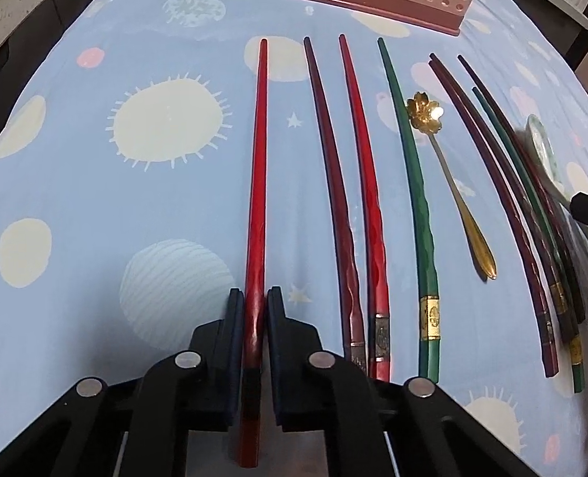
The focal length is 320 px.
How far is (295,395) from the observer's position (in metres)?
0.072

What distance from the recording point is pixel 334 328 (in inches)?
5.00

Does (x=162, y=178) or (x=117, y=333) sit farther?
(x=162, y=178)

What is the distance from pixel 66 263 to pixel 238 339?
0.287 ft

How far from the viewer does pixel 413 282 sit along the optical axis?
0.461 feet

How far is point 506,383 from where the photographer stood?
0.416ft

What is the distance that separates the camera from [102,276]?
11.8 cm

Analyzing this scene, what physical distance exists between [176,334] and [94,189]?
0.080m

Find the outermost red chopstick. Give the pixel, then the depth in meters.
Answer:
(257, 167), 0.151 meters

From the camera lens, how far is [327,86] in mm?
182

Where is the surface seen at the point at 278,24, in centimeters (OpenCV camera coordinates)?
(-0.7, -16.0, 20.5)

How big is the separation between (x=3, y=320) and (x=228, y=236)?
4.56 inches

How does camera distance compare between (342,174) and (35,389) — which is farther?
(342,174)

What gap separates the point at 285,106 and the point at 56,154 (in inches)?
5.17

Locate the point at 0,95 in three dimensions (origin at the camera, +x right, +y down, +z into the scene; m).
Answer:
(-0.229, -0.109, 0.156)

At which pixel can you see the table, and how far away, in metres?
(54, 209), 0.124 metres

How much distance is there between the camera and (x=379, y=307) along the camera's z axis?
131 mm

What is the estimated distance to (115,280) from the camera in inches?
4.68

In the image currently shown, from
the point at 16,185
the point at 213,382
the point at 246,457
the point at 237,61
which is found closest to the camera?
the point at 213,382
